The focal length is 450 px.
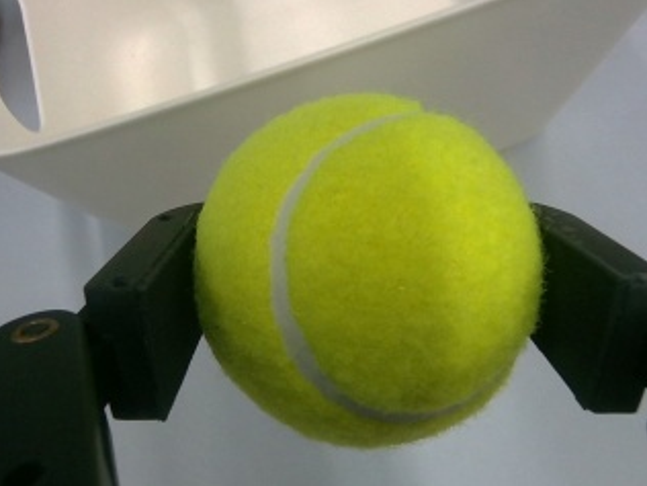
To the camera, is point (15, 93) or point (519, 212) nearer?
point (519, 212)

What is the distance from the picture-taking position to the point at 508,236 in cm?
7.6

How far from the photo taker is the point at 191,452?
233 millimetres

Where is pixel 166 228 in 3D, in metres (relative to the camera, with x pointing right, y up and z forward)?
(-0.032, 0.003, 0.091)

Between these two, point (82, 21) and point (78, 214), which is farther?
point (78, 214)

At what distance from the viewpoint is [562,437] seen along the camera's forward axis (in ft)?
0.717

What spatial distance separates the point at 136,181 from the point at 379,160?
10.3cm

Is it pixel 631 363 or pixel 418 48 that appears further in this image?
pixel 418 48

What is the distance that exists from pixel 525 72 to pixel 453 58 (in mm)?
46

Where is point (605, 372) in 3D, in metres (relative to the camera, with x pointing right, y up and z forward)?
(0.048, -0.022, 0.075)

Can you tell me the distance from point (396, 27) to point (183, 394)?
0.689 ft

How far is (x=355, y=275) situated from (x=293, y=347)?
0.015 metres

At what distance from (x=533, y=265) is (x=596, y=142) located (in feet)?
0.725

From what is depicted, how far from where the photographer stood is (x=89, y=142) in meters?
0.119

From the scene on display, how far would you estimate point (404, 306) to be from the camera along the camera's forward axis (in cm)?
6.9

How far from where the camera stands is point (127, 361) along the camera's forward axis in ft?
0.239

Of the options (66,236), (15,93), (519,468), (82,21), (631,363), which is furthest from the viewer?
(15,93)

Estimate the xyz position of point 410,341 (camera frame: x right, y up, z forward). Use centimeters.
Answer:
(1.4, -1.5, 6.9)

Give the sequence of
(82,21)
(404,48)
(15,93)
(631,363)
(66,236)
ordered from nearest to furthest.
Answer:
(631,363), (404,48), (82,21), (66,236), (15,93)

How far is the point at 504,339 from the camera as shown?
2.91 inches

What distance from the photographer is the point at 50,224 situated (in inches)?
10.84

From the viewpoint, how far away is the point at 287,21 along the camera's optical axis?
0.288m

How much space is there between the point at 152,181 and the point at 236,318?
92 millimetres
